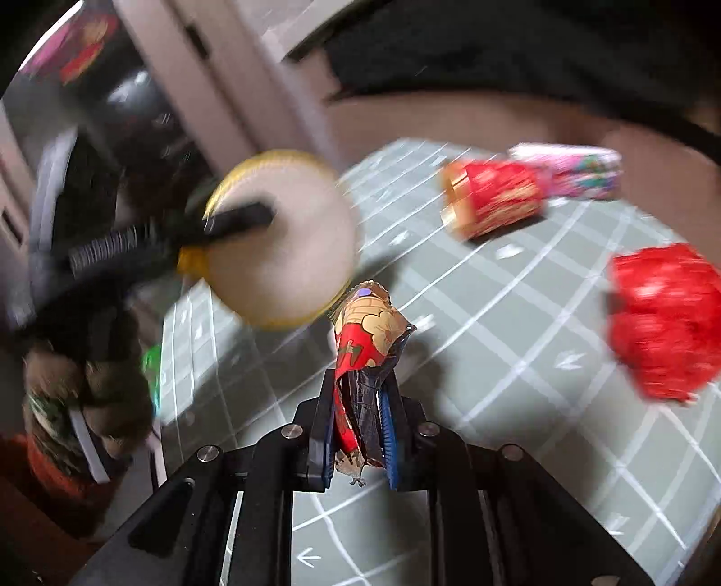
From the viewpoint of this photo, pixel 281,458 is 0.06 metres away.
From the viewpoint of this photo, pixel 222,253 is 0.14 metres away.
The estimated depth of pixel 428,311 from the camera is 0.20 metres.
